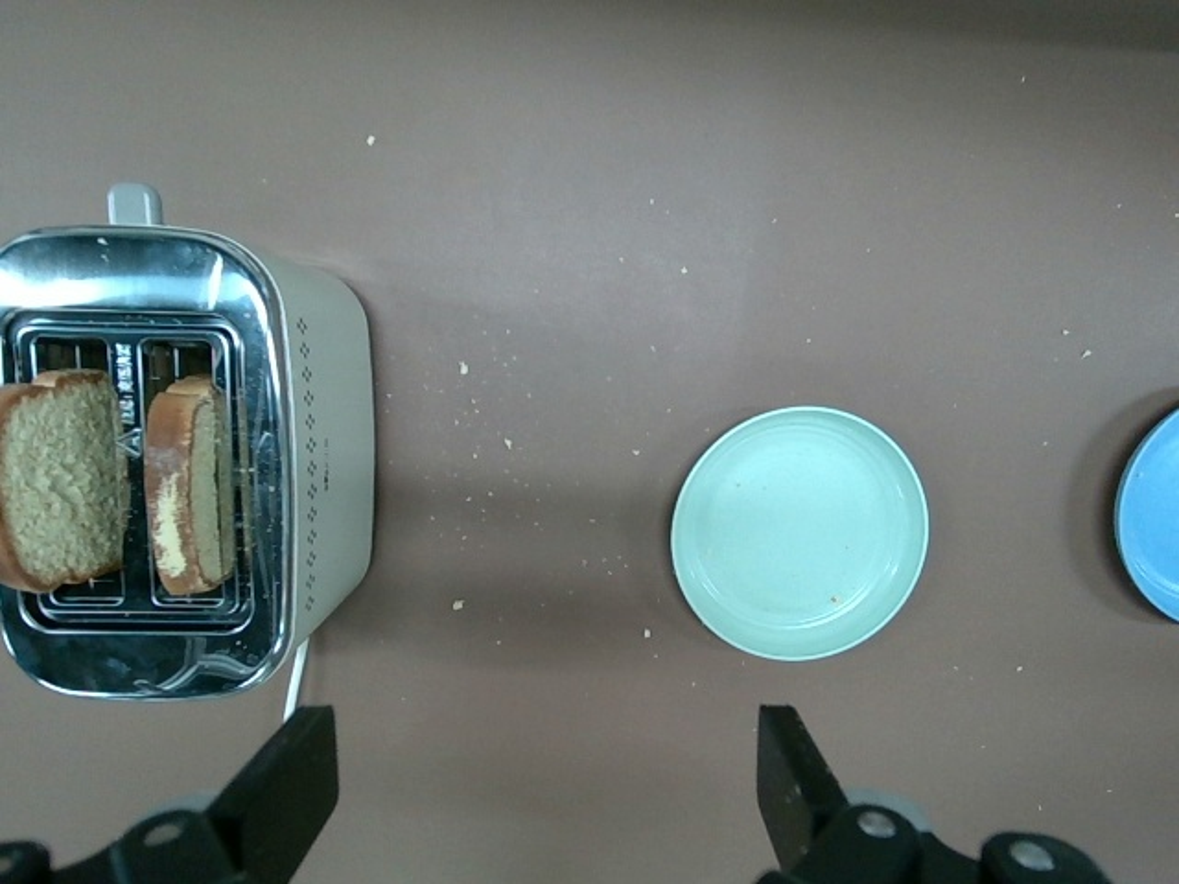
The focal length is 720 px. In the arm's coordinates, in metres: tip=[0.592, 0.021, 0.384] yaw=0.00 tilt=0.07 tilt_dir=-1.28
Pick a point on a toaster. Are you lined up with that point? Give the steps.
Toaster: at (150, 302)
Going straight down, the gripper lands at: (572, 454)
Offset right in the image ≈ -0.204 m
Offset up in the image ≈ 0.108 m
Image right, in the arm's axes = (cos(yaw), sin(yaw)) = (cos(0.00), sin(0.00)) = (1.000, 0.000)
Image up, in the arm's axes = (-sin(yaw), cos(yaw)) = (0.000, 1.000)
Move = offset right × image right + offset up × image up = -0.204 × (1.000, 0.000) + 0.108 × (0.000, 1.000) = (-0.204, 0.108) m
Goal = tip + move = (0.592, 0.021) + (-0.204, 0.108) = (0.388, 0.129) m
Length of the move = √((-0.204)² + 0.108²) = 0.231 m
Lined up (within 0.02 m)? 0.231 ≥ 0.02, so no
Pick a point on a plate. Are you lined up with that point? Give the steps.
Plate: at (800, 523)
Going straight down, the gripper lands at: (572, 454)
Offset right in the image ≈ 0.177 m
Offset up in the image ≈ -0.057 m
Image right, in the arm's axes = (cos(yaw), sin(yaw)) = (cos(0.00), sin(0.00)) = (1.000, 0.000)
Image up, in the arm's axes = (-sin(yaw), cos(yaw)) = (0.000, 1.000)
Move = offset right × image right + offset up × image up = 0.177 × (1.000, 0.000) + (-0.057) × (0.000, 1.000) = (0.177, -0.057) m
Goal = tip + move = (0.592, 0.021) + (0.177, -0.057) = (0.769, -0.036) m
Length of the move = √(0.177² + (-0.057)²) = 0.186 m
Lined up (within 0.02 m)? 0.186 ≥ 0.02, so no
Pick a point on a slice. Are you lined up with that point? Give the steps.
Slice: at (63, 465)
Going straight down, the gripper lands at: (572, 454)
Offset right in the image ≈ -0.247 m
Offset up in the image ≈ 0.030 m
Image right, in the arm's axes = (cos(yaw), sin(yaw)) = (cos(0.00), sin(0.00)) = (1.000, 0.000)
Image up, in the arm's axes = (-sin(yaw), cos(yaw)) = (0.000, 1.000)
Move = offset right × image right + offset up × image up = -0.247 × (1.000, 0.000) + 0.030 × (0.000, 1.000) = (-0.247, 0.030) m
Goal = tip + move = (0.592, 0.021) + (-0.247, 0.030) = (0.345, 0.051) m
Length of the move = √((-0.247)² + 0.030²) = 0.249 m
Lined up (within 0.02 m)? 0.249 ≥ 0.02, so no
